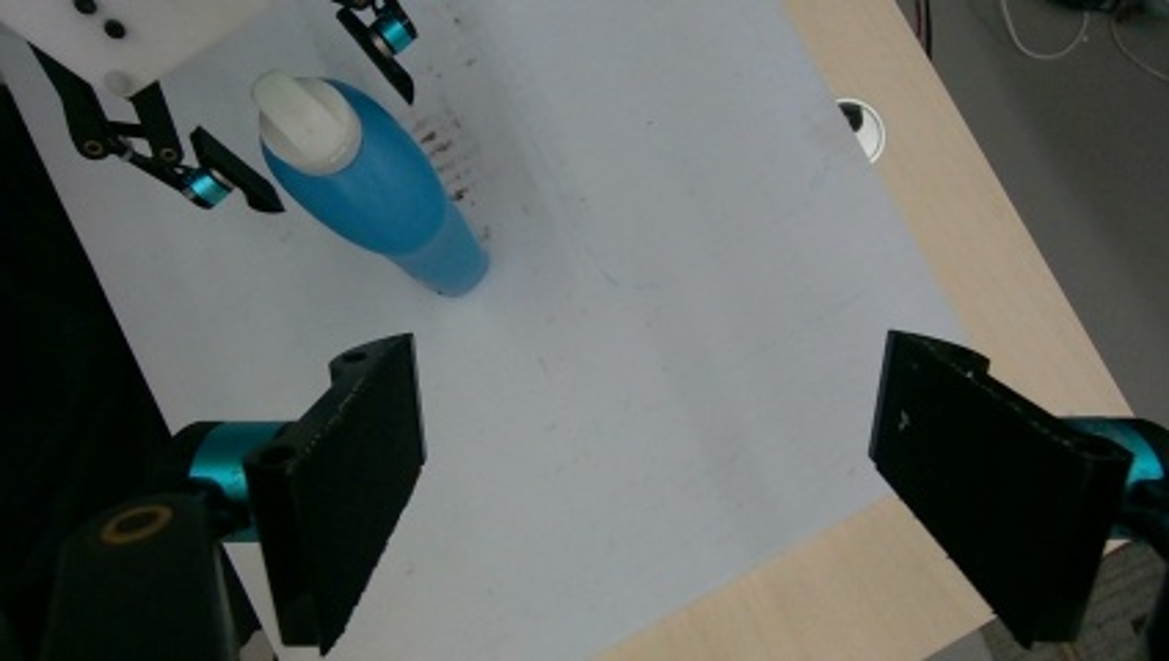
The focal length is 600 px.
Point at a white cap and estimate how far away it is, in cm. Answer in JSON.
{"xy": [310, 125], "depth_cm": 21.0}
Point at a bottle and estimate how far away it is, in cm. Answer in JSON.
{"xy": [346, 161], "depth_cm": 22.4}
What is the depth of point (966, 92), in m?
1.13
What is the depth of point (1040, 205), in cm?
111.3
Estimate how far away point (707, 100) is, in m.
0.42
